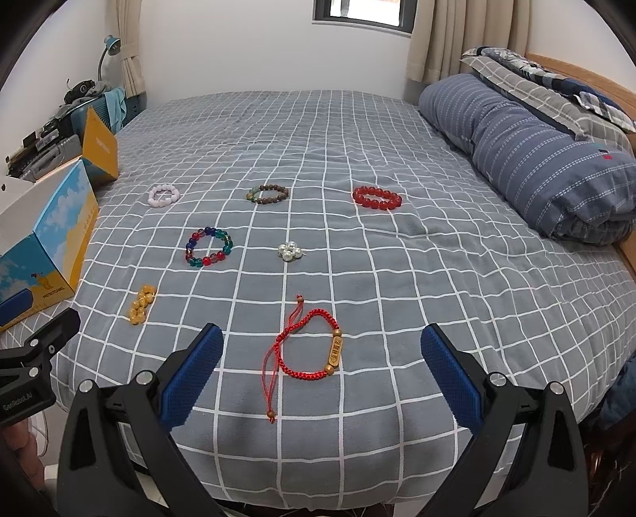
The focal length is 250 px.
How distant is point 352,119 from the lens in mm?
797

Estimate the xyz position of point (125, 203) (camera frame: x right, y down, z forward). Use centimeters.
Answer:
(-38.1, -10.7, 34.4)

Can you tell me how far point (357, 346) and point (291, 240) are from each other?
0.497 feet

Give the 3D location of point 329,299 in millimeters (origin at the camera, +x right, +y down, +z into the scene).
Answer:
(5, 40, 241)

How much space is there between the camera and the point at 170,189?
1.243ft

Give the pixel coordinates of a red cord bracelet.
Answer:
[314,350]

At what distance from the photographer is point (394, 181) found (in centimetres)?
44.5

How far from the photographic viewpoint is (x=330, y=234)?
309 millimetres

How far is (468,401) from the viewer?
0.061m

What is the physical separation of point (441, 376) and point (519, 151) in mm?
537

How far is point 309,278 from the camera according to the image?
25.7 cm

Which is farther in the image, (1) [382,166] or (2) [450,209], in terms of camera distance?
(1) [382,166]

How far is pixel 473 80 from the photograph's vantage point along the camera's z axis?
0.570 m

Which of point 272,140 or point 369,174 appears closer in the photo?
point 369,174

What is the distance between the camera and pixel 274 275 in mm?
256

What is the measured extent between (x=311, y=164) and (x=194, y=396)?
484mm

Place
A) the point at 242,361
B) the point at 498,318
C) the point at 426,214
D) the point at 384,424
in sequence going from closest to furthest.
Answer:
the point at 384,424 → the point at 242,361 → the point at 498,318 → the point at 426,214

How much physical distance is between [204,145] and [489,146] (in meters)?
0.758
